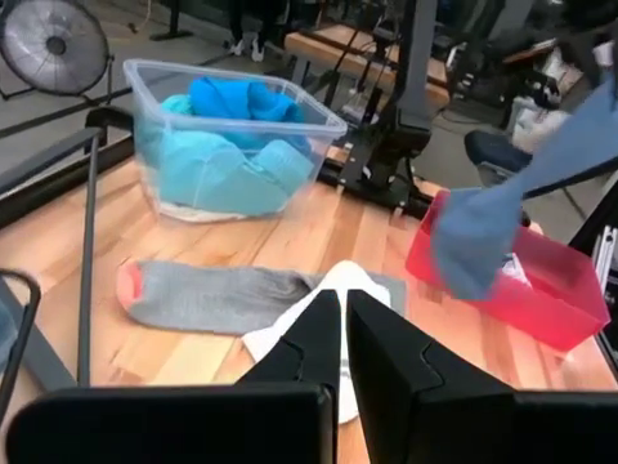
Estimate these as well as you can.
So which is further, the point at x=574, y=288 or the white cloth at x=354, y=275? point at x=574, y=288
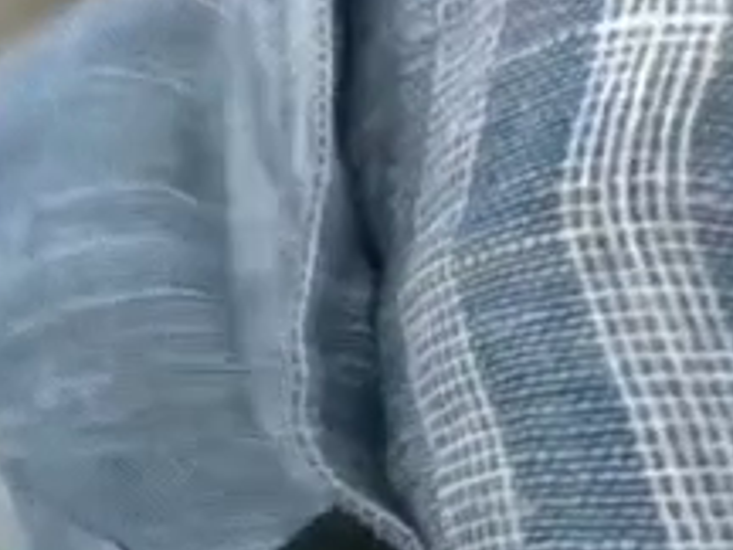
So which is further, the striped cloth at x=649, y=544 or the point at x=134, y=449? point at x=134, y=449
